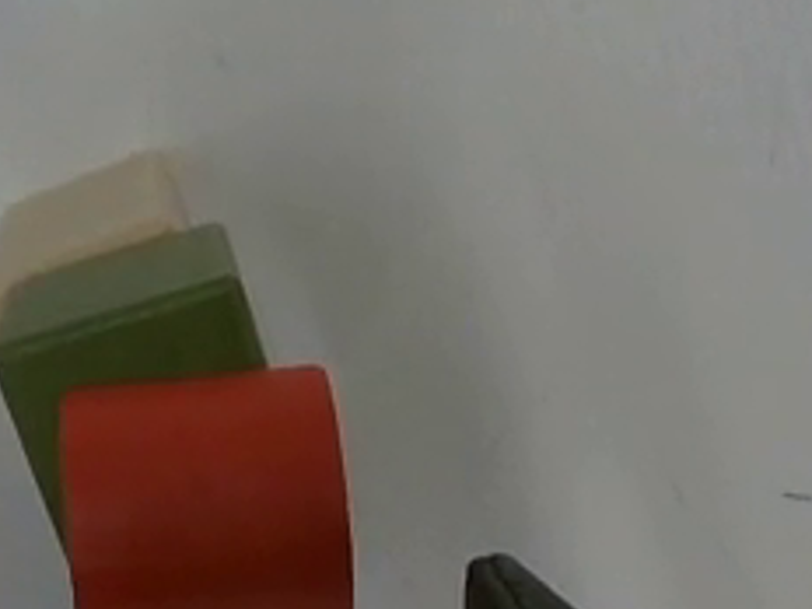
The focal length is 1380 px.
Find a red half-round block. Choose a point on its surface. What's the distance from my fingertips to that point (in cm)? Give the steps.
Where the fingertips would meet: at (218, 580), depth ≈ 14.9 cm
Red half-round block: at (208, 498), depth ≈ 14.9 cm
Forward = object depth - fingertip depth = 14.9 - 14.9 = 0.0 cm
Right of the fingertips ≈ -0.1 cm
Down from the fingertips ≈ -0.9 cm
Distance = √(forward² + right² + down²) = √(0.0² + (-0.1)² + (-0.9)²) = 0.9 cm
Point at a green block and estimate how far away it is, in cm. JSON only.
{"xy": [152, 309], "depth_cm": 15.5}
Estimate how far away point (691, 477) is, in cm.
26.7
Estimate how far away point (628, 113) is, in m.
0.242
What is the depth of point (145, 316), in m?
0.155
